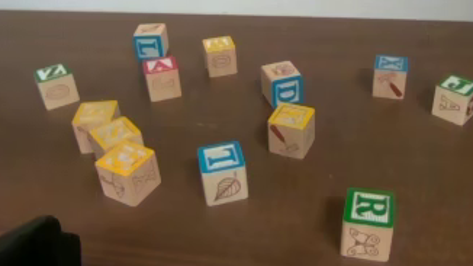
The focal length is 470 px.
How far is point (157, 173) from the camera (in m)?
0.351
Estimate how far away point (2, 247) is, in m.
0.074
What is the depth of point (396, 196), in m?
0.347
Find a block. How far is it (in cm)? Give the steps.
Position in the image: (369, 204)
Endpoints: (364, 258), (372, 190)
Apparent size = √((372 − 364)² + (258 − 190)²) = 68 px
True size ≈ 4.2 cm
Distance = focal length × true size / apparent size = 470 × 4.2 / 68 = 29.0 cm
